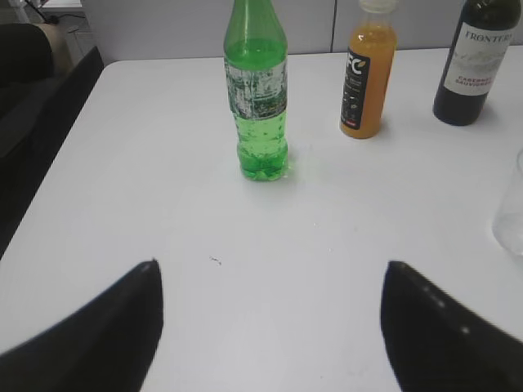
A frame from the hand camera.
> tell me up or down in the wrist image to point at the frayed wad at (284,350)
Frayed wad not visible.
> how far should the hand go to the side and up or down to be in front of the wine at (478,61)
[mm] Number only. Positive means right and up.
[+229, +44]
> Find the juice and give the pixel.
(367,69)
